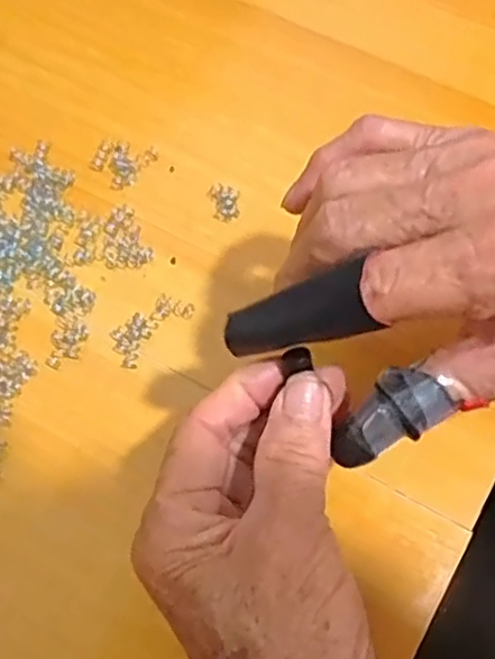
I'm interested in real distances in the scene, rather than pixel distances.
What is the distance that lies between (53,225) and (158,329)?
7.6cm

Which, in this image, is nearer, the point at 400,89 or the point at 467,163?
the point at 467,163

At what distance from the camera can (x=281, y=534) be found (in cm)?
19.5

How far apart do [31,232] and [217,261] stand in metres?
0.090

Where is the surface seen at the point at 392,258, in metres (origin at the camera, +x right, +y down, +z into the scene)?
(0.041, -0.020, 0.206)

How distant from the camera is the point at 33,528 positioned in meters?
0.283

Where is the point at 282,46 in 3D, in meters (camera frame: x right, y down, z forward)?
(0.018, -0.147, 0.392)

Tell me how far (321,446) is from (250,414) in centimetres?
2.9

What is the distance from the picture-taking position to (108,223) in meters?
0.342

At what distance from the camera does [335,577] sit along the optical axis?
7.51 inches

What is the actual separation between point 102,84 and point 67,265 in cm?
10.9

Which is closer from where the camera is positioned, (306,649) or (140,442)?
(306,649)

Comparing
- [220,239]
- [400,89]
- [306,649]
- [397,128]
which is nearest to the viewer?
[306,649]

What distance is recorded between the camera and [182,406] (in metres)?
0.305

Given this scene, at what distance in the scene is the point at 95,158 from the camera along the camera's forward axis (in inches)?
14.22

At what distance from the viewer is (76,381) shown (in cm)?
31.0

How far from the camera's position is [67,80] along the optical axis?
38.4cm

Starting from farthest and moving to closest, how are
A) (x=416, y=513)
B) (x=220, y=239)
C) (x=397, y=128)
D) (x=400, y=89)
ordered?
(x=400, y=89), (x=220, y=239), (x=416, y=513), (x=397, y=128)

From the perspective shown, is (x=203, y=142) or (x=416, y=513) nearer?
(x=416, y=513)

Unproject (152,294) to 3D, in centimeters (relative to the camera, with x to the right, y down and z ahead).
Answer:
(-4.4, -1.5, 32.7)

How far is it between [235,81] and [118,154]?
75 mm

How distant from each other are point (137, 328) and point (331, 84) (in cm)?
16.7

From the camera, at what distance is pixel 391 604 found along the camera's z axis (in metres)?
0.268
